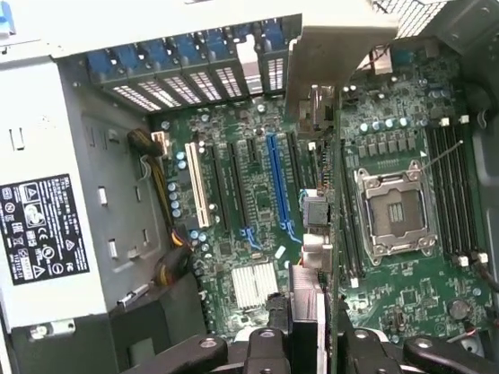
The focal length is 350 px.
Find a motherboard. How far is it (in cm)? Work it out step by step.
Pixel: (240, 169)
Opposite edges: (189, 235), (477, 183)
Size in pixels = √((477 − 189)² + (235 − 183)²) = 293 px
Real size ≈ 30.3 cm
Depth = focal length × real size / size in pixels = 350 × 30.3 / 293 = 36.2 cm
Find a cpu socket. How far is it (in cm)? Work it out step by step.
Pixel: (391, 200)
Opposite edges: (387, 174), (402, 252)
Size in pixels = √((402 − 387)² + (252 − 174)²) = 79 px
Real size ≈ 8.2 cm
Depth = focal length × real size / size in pixels = 350 × 8.2 / 79 = 36.3 cm
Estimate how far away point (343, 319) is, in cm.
12.5
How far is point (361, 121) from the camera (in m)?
0.36
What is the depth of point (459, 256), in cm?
35.9
